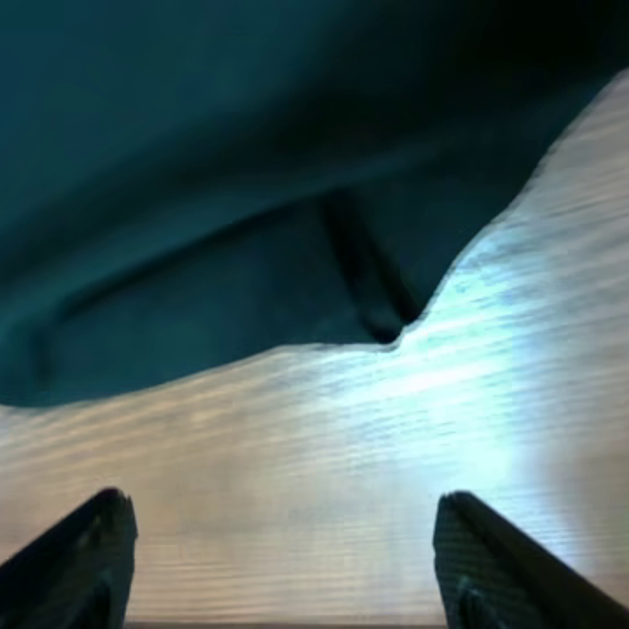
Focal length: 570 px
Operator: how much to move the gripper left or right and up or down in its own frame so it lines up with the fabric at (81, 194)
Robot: left: 6.0 centimetres; up: 3.3 centimetres
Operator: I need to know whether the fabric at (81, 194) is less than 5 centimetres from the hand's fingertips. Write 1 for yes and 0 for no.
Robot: 0
